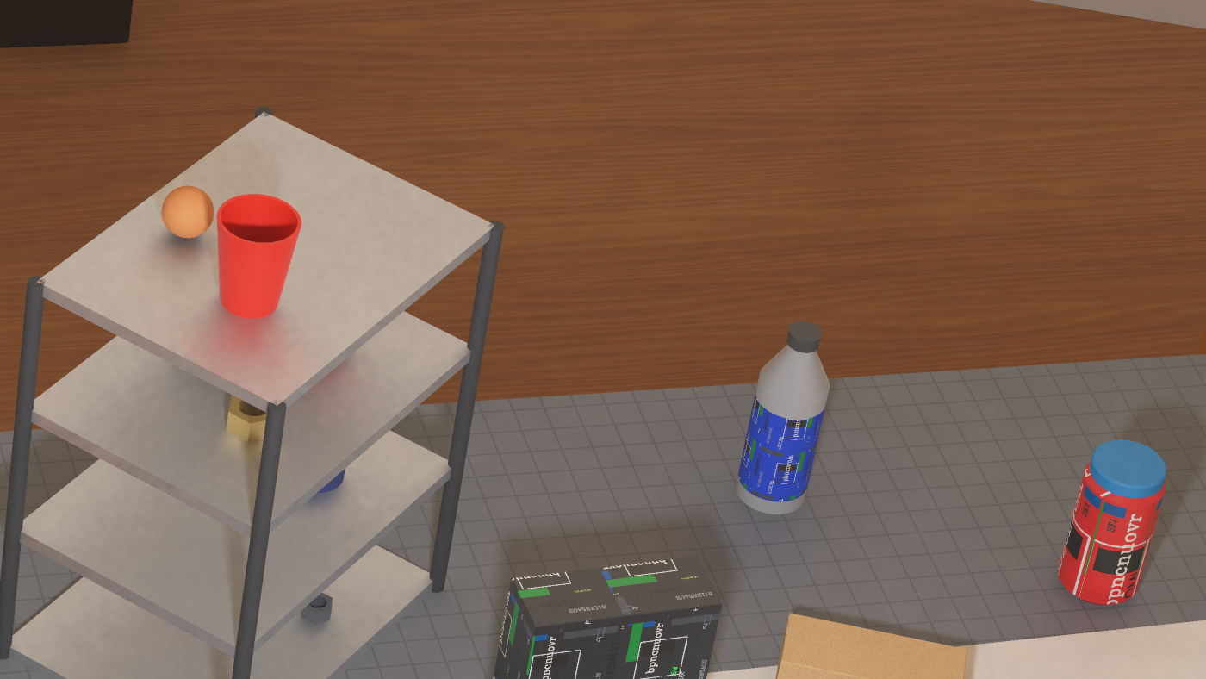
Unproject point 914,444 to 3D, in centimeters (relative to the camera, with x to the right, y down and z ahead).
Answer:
(29.4, 9.9, 443.6)

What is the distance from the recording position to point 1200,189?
6.286 meters

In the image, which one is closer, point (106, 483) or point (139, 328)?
point (139, 328)

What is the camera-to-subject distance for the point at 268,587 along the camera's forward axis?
12.869 ft

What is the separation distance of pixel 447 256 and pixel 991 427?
785 millimetres

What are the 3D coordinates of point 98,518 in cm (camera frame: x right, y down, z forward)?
(-42.5, 15.1, 396.0)

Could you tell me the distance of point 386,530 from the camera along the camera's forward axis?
13.160 feet

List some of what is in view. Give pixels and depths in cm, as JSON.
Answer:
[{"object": "bottle", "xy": [785, 425], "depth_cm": 425.9}, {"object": "nut", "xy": [318, 613], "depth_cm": 408.4}]

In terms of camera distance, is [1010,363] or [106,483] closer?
[106,483]

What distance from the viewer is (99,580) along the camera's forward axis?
153.88 inches

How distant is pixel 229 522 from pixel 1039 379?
105.0 centimetres

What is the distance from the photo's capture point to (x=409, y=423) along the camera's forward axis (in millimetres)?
4349

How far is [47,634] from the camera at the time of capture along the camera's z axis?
4.030 m

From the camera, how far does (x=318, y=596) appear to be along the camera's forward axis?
13.457ft

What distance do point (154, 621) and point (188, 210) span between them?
426 mm

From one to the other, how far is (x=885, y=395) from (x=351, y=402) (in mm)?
741

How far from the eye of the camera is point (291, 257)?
148.13 inches

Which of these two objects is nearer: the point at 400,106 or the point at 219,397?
the point at 219,397
